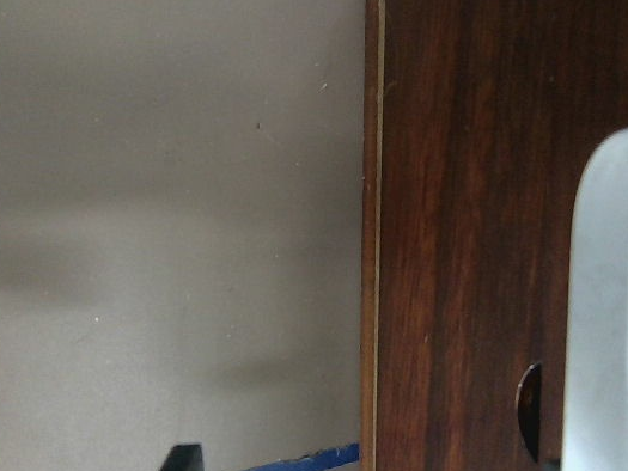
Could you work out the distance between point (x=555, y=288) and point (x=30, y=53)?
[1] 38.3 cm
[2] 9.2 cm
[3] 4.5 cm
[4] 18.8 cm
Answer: [4] 18.8 cm
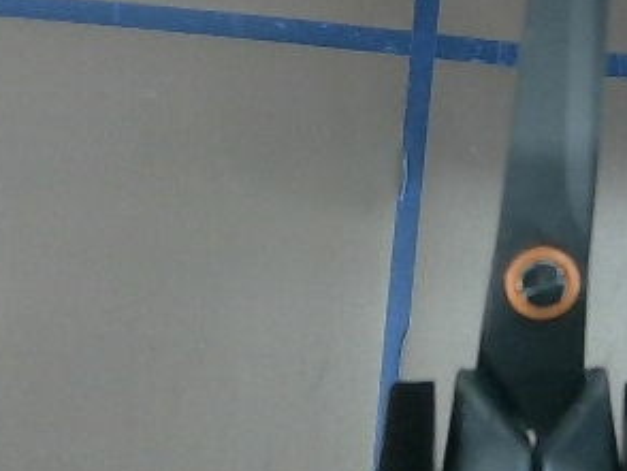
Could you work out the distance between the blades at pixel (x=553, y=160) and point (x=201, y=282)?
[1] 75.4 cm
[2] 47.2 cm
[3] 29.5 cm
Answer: [3] 29.5 cm
